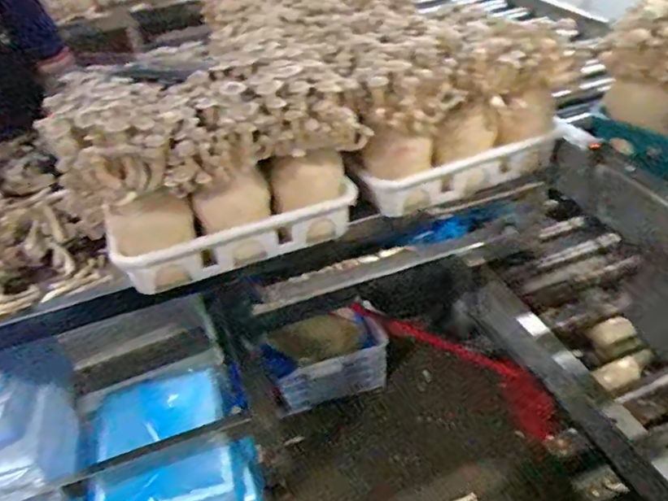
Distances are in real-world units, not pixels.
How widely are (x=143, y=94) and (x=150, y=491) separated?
944 millimetres

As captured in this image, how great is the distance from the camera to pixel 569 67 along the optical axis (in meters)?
1.119

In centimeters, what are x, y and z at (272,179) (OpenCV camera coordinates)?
(-10.7, -12.4, 99.4)

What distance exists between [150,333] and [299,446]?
80.2cm

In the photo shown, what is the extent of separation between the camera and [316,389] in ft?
6.069

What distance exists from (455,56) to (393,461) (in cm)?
122.1

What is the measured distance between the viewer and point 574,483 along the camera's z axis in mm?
1652

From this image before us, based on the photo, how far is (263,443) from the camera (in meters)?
1.740

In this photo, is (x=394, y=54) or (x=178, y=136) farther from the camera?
(x=394, y=54)

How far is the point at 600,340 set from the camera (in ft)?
5.673

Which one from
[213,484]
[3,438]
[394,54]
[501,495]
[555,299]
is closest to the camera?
[394,54]

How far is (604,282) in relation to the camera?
2.013m

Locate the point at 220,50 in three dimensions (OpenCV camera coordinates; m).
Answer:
(-0.244, -0.433, 1.228)

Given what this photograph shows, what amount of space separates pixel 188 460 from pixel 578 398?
1.086 meters

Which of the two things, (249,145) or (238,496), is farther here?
(238,496)

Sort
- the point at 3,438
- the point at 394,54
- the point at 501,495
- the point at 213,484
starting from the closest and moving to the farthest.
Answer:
the point at 394,54 → the point at 3,438 → the point at 213,484 → the point at 501,495

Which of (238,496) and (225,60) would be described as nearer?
(225,60)

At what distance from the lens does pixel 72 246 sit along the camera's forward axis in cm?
123.5

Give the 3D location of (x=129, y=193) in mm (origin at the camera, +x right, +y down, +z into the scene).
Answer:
(-326, -90, 909)

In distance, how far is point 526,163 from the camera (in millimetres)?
1240

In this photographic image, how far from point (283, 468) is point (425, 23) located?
4.271 ft

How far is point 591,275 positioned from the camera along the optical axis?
201.3cm

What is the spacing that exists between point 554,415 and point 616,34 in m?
1.118
